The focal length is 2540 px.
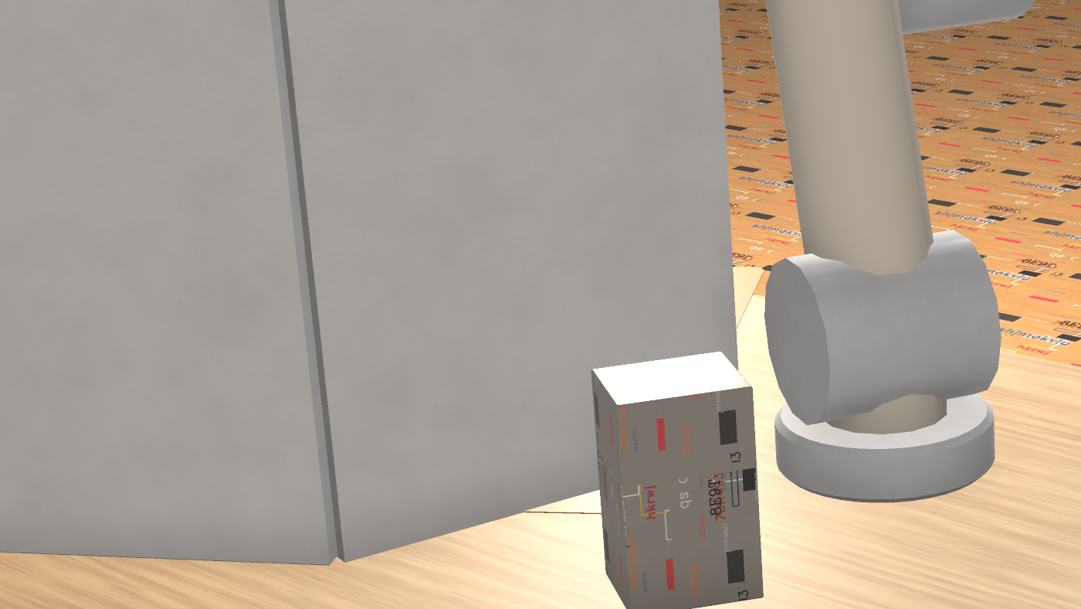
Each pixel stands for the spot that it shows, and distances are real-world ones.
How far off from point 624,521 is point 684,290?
23.5cm

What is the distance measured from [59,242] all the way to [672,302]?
0.378 meters

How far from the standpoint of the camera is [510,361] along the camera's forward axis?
5.045 feet

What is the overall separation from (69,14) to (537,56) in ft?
0.889

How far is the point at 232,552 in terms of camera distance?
1.522m

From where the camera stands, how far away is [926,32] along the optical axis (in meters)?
6.242

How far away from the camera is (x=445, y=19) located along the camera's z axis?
1.462 m

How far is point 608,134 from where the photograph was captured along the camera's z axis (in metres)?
1.533

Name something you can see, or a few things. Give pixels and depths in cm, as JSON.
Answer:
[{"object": "box", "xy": [678, 482], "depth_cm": 139.3}]

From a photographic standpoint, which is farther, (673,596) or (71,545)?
(71,545)

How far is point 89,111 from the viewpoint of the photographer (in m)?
1.452

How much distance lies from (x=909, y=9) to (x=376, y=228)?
0.375m

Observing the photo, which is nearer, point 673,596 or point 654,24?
point 673,596

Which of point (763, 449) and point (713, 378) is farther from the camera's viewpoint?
point (763, 449)

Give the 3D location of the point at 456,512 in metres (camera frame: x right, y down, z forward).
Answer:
(-0.051, 0.126, 1.545)

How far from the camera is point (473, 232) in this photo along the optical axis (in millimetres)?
1504

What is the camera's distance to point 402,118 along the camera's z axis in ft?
4.802

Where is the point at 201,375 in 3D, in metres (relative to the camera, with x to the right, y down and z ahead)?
(-0.199, 0.042, 1.489)
